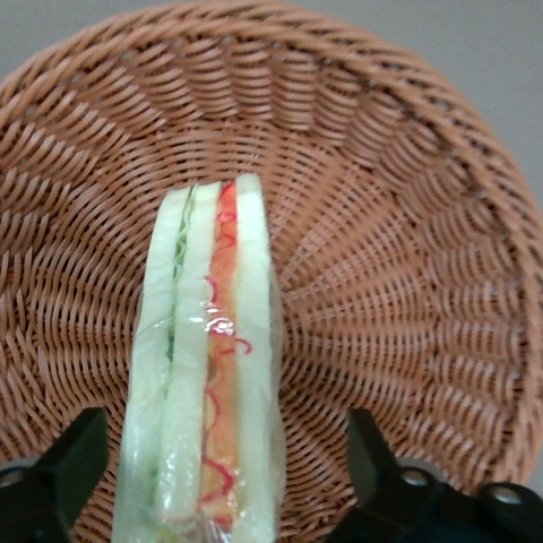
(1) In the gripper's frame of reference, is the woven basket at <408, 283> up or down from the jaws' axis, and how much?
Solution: Shift 3.8 cm up.
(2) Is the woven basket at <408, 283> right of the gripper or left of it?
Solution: Pretty sure it's right.
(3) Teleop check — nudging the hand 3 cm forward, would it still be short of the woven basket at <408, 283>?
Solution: Yep.
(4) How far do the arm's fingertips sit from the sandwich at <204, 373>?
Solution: I estimate 3.0 cm.
